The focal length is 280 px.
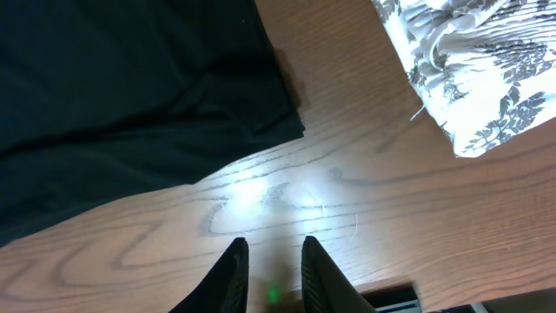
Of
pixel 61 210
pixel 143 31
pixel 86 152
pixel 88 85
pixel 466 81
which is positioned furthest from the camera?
pixel 61 210

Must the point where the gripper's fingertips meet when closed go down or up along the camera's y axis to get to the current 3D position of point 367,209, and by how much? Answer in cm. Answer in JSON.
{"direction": "down", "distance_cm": 2.7}

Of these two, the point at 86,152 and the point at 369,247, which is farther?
the point at 369,247

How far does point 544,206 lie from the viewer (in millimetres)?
316

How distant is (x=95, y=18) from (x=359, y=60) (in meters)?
0.239

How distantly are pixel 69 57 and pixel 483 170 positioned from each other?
432mm

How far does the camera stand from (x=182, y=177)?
12.05 inches

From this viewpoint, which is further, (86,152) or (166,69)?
(86,152)

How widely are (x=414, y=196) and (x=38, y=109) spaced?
0.409m

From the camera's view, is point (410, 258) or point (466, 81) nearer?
point (466, 81)

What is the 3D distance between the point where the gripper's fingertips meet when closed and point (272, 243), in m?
0.265

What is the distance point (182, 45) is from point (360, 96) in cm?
17.3

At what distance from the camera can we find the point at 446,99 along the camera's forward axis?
9.22 inches

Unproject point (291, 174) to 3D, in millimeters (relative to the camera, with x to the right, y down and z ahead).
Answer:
(18, 21, 309)

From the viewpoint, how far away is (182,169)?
30.2 centimetres

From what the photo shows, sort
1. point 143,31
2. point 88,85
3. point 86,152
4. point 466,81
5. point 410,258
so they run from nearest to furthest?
point 466,81, point 143,31, point 88,85, point 86,152, point 410,258

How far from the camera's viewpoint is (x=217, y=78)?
266 mm

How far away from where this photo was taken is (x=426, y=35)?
225mm

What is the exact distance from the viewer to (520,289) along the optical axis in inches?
14.54

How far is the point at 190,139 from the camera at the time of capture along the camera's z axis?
0.954 ft

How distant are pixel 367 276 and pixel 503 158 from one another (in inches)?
8.25

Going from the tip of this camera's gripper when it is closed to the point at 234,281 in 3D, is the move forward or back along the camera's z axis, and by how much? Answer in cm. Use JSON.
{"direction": "back", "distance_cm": 3.0}

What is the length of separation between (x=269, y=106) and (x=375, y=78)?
0.103 m

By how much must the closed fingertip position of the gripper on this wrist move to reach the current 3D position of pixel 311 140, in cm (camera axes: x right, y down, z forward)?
(3.7, -5.0, 19.6)

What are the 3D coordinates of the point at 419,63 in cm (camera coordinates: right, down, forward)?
(12.3, -7.8, 24.0)

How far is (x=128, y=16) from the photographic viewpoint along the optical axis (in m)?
0.247

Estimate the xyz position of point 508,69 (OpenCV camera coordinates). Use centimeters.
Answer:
(18.1, -6.7, 21.7)
